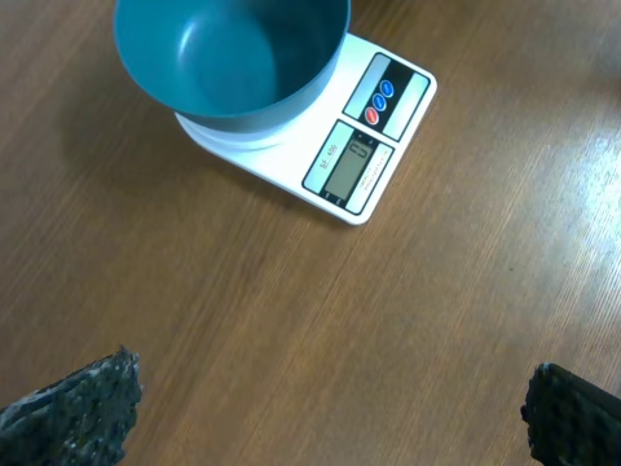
How far past the fingertips, in the pointing direction, is the scale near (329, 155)?
=> About 27.6 cm, forward only.
The scale sideways from the fingers: how far?
=> Best guess: 0.9 cm to the left.
